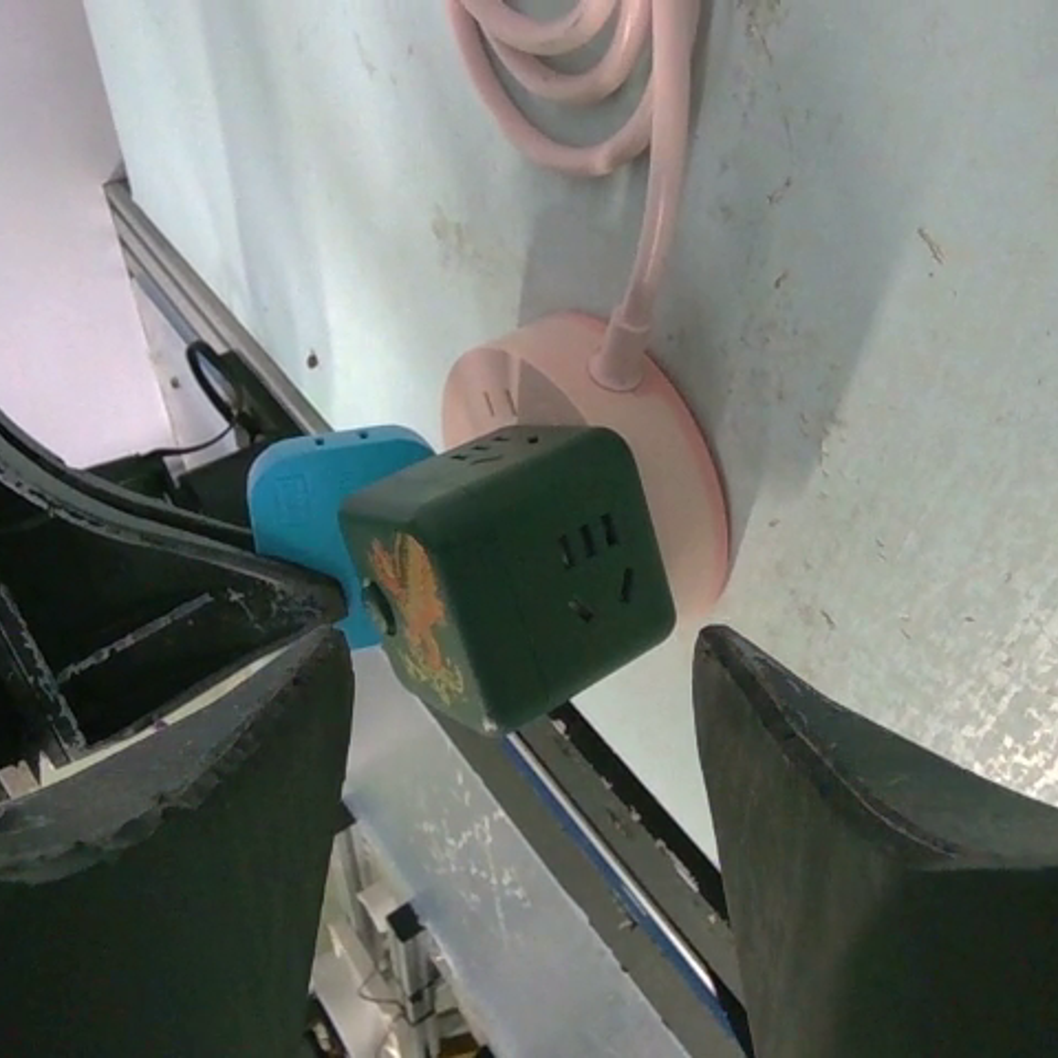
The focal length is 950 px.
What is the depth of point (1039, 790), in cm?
20.4
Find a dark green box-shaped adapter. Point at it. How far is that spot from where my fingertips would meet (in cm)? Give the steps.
Where the fingertips would meet: pixel (518, 644), depth ~ 14.9 cm
Dark green box-shaped adapter: pixel (499, 538), depth ~ 20.4 cm
Forward = object depth - fingertip depth = 20.4 - 14.9 = 5.5 cm
Right of the fingertips ~ -0.4 cm
Down from the fingertips ~ -1.6 cm
Distance = sqrt(forward**2 + right**2 + down**2) = sqrt(5.5**2 + (-0.4)**2 + (-1.6)**2) = 5.7 cm
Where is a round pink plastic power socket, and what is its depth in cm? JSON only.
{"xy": [519, 380], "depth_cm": 25.5}
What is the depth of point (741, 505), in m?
0.246
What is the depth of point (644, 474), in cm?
24.0
